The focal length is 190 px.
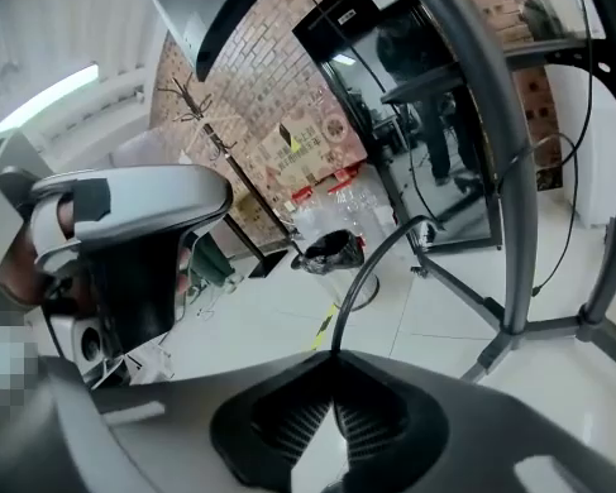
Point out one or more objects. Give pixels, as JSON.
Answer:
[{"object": "black cable", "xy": [359, 278]}]

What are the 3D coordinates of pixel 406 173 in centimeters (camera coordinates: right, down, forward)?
(33.1, -25.6, 58.0)

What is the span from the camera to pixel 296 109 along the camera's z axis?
2.129 ft

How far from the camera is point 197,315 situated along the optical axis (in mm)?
2125

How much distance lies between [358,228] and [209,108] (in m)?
1.621

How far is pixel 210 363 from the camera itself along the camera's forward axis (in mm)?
1116

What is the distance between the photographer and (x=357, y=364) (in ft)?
0.270

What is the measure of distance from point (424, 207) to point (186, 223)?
2.379ft

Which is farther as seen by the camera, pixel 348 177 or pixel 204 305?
pixel 204 305

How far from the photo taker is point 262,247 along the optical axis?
7.654 feet

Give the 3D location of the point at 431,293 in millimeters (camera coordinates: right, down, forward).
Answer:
(440, 169, 578)

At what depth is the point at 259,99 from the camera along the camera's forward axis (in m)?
1.093

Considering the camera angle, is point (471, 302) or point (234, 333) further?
point (234, 333)

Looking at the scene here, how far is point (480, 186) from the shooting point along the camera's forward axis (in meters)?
0.441

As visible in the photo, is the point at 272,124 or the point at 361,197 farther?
the point at 272,124

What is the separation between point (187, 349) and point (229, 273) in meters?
0.944

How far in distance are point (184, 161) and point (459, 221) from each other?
275.9 centimetres

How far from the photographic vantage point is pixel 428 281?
2.068 feet
